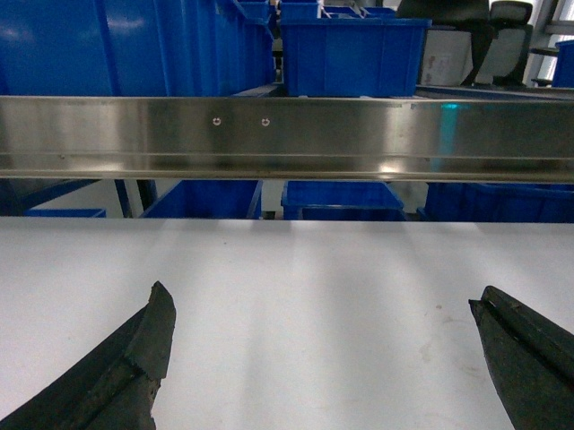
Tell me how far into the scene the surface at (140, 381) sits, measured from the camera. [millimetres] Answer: 79 millimetres from the camera.
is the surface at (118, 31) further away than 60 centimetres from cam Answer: No
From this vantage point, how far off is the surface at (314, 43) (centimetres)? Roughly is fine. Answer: Maybe 83 centimetres.
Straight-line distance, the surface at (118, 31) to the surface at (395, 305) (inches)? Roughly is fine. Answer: Looks like 17 inches.
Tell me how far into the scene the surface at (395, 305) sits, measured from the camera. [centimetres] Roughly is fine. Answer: Its depth is about 39 centimetres.
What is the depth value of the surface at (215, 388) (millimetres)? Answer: 299 millimetres.
